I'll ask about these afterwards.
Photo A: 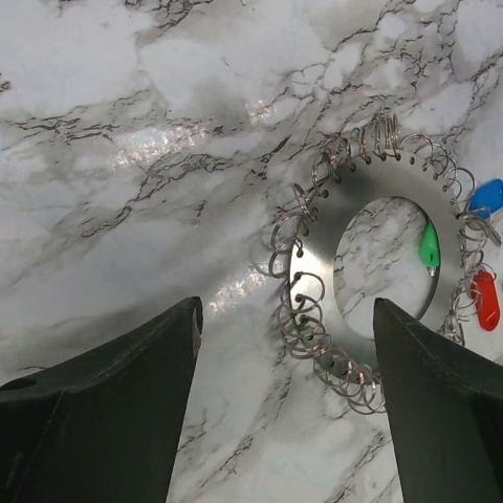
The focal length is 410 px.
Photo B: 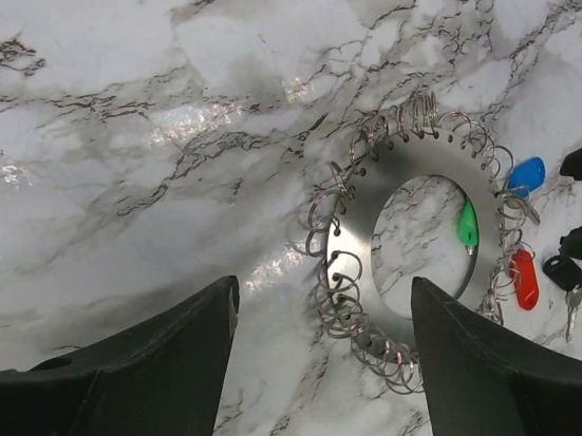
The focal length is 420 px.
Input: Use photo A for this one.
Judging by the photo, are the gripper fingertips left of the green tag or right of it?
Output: left
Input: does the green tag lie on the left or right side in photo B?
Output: right
